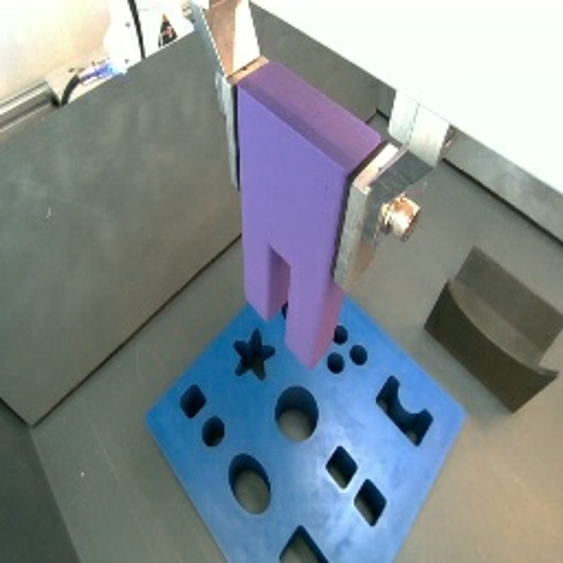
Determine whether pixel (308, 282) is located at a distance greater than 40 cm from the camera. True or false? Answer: False
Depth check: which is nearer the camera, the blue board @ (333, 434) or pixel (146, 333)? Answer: The blue board @ (333, 434)
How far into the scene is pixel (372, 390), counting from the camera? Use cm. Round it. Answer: 35 cm
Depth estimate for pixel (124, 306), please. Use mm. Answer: 422 mm
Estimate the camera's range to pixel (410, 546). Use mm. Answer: 330 mm
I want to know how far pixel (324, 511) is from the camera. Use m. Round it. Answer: 0.30 m
